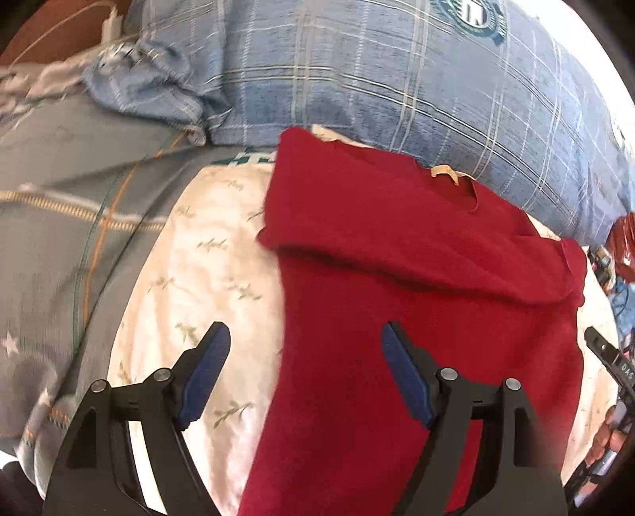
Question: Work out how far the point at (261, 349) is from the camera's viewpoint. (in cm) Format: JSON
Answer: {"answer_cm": 13.1}

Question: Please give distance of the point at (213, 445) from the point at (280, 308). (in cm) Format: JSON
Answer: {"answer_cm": 9.3}

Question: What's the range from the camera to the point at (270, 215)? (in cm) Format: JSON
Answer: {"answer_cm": 16.5}

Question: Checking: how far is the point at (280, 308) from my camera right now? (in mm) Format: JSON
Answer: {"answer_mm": 148}

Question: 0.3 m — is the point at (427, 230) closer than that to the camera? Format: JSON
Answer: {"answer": true}

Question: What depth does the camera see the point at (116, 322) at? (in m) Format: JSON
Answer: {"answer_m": 0.132}

